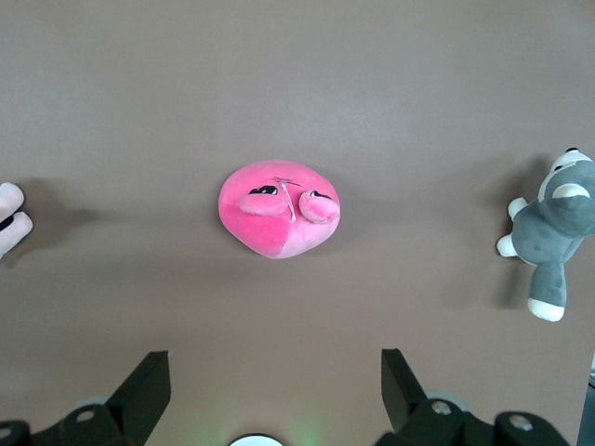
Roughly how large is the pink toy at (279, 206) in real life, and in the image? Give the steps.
Actual span ≈ 14.5 cm
Endpoints: (279, 161), (279, 257)
Apparent span = 257 − 161 = 96 px
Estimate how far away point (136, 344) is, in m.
0.665
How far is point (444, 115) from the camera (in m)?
0.625
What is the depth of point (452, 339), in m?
0.702
